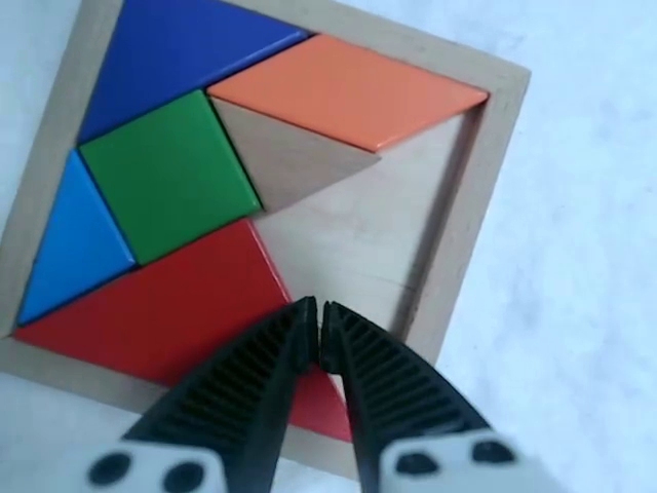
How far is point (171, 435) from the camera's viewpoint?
3.30 inches

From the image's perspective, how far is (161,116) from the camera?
0.449ft

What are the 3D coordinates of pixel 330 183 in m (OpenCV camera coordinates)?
(-0.002, -0.020, 0.142)

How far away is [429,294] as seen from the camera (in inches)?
5.59

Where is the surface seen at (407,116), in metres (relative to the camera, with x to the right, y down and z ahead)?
(0.021, -0.040, 0.143)

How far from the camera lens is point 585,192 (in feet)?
0.495

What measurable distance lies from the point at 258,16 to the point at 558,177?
10.7 centimetres

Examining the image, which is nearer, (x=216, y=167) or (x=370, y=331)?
(x=370, y=331)

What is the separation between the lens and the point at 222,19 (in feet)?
0.460

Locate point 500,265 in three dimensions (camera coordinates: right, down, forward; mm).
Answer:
(52, 6, 149)

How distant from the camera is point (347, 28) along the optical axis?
5.58 inches

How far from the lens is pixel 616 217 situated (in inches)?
5.96

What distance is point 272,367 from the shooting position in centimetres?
10.4

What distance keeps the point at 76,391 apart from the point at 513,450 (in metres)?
0.123

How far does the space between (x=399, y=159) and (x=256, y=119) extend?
0.150 feet

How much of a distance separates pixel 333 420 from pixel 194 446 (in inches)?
2.68

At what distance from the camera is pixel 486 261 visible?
149 mm

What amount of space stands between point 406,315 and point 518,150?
0.065m

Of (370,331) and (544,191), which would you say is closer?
(370,331)

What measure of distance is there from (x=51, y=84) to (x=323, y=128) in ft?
0.283

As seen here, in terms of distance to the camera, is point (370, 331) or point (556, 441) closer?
point (370, 331)
